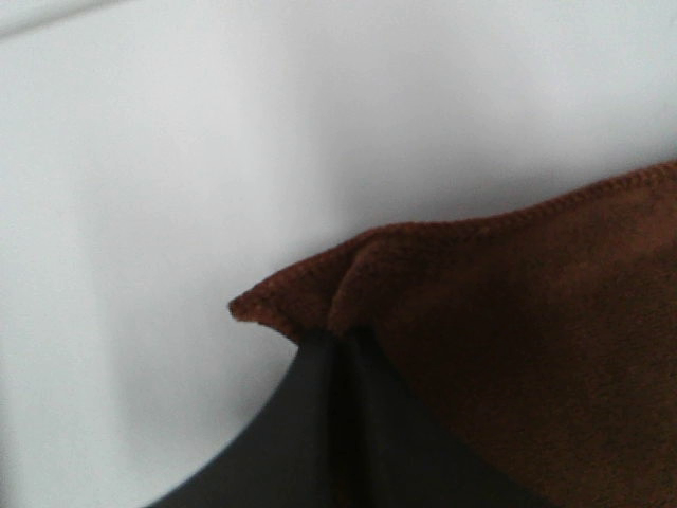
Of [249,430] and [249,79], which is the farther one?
[249,79]

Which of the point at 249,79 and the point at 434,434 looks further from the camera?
the point at 249,79

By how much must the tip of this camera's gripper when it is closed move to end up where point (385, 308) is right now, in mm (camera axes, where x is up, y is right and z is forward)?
(10, 14, 24)

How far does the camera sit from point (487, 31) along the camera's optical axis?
0.556 ft

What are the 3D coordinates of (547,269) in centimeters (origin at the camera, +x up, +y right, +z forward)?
(-1.1, 5.9, 14.8)

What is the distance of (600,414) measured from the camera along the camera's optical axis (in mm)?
139

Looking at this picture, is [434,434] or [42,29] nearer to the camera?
[434,434]

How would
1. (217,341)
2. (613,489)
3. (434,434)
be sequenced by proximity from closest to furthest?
(434,434) → (613,489) → (217,341)

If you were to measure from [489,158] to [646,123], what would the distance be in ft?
0.16

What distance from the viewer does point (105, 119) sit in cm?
17.4

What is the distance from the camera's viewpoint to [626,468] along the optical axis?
13.7 centimetres

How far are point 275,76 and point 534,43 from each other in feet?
0.28

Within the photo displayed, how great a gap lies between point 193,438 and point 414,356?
0.07 metres

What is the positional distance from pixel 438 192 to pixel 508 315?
0.140 feet

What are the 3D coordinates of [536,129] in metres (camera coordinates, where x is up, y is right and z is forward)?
(0.032, 0.062, 0.164)

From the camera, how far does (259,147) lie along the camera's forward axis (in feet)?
0.56

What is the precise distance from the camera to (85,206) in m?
0.17

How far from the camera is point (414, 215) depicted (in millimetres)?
162

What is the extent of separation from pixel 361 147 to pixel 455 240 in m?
0.04

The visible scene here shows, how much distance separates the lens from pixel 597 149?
16.2cm

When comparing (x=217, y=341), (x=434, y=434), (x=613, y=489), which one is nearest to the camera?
(x=434, y=434)

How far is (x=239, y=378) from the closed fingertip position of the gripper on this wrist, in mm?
50

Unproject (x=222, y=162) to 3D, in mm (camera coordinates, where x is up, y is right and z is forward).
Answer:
(22, -37, 169)

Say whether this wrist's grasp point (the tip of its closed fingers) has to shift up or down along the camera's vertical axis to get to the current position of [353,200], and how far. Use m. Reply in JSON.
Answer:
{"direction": "up", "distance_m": 0.041}

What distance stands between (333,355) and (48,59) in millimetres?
148

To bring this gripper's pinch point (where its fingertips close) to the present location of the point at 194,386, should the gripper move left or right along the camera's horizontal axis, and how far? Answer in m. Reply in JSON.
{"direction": "left", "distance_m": 0.043}

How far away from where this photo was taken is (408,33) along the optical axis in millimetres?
171
